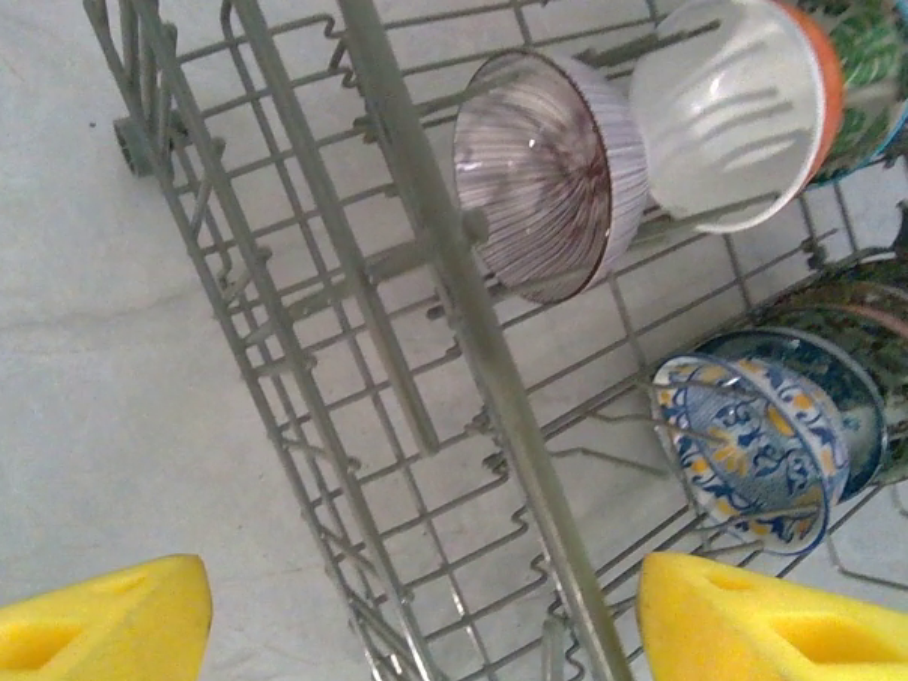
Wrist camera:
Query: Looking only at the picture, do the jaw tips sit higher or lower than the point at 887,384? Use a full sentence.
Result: In the picture, the jaw tips appear lower than the point at 887,384.
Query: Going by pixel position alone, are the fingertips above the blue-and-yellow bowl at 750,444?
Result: No.
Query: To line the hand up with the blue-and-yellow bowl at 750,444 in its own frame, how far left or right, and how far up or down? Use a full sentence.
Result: The in-plane displacement from the gripper axis to the blue-and-yellow bowl at 750,444 amounts to 17.9 centimeters right and 10.6 centimeters down.
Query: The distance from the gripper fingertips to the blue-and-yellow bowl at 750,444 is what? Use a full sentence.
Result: Measured at the fingertips, my distance to the blue-and-yellow bowl at 750,444 is 28.6 centimeters.
